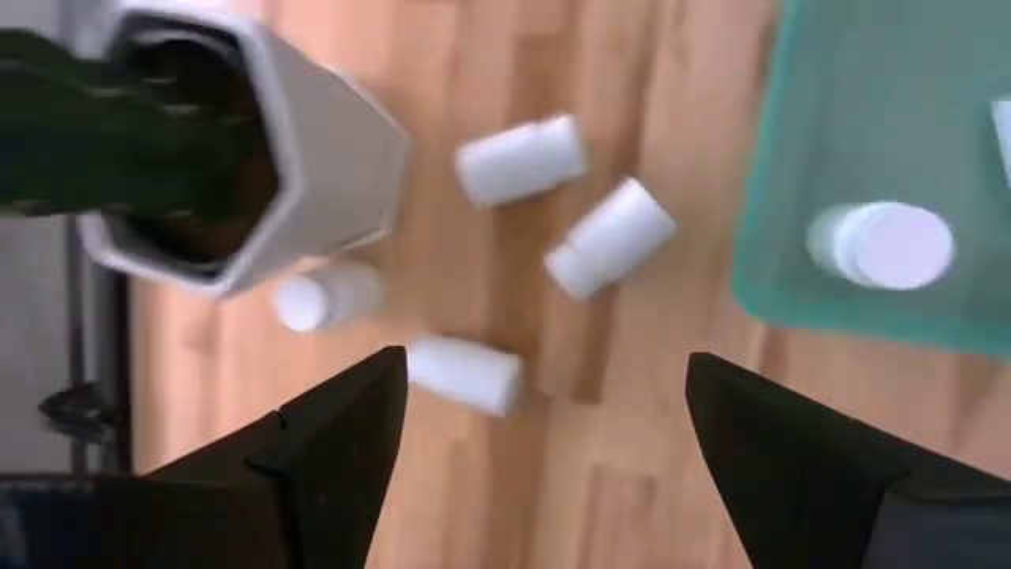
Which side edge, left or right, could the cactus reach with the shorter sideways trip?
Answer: Left
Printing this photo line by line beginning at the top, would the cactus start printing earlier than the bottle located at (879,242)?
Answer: Yes
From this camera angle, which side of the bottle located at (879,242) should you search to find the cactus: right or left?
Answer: Left
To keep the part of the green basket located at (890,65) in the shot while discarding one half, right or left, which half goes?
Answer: Left
